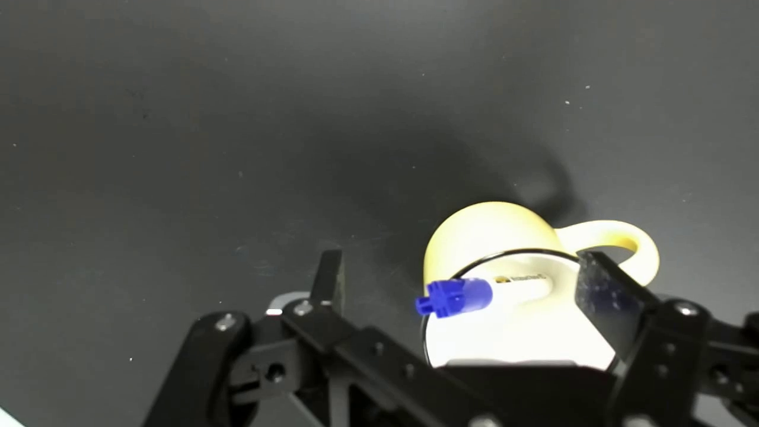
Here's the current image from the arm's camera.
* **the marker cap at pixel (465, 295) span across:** 1.4 cm
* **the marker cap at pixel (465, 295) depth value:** 18.1 cm
